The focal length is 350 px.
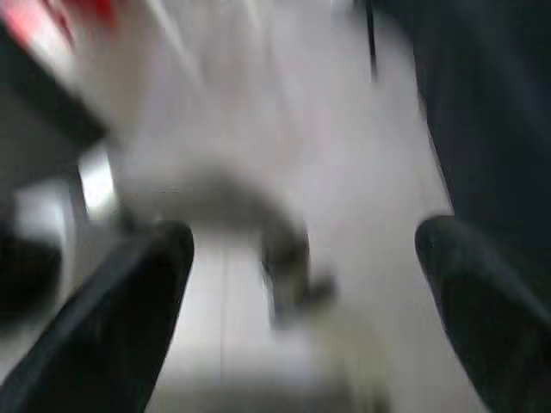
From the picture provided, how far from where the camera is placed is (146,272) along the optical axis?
0.238 ft

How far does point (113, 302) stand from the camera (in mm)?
63

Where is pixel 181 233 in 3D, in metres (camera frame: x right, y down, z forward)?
(-0.024, 0.008, 0.092)

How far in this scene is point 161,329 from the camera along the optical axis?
0.264 feet

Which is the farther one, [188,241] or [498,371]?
[188,241]

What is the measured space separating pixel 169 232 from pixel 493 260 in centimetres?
7.1

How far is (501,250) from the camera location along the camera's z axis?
7.0 cm

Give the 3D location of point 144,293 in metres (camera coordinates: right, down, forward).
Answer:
(-0.026, 0.019, 0.071)

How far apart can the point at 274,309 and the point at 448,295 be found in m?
0.626

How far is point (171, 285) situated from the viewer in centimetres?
8.3

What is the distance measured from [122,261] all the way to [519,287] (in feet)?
0.247

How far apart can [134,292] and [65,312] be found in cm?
1.2

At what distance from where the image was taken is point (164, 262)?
0.079m

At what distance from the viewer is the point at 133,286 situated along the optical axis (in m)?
0.068

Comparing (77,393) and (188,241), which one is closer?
(77,393)

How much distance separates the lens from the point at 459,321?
79mm

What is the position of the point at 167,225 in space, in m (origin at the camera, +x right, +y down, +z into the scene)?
(-0.027, 0.006, 0.090)

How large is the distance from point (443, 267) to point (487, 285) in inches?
0.58

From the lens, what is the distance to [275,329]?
0.678m
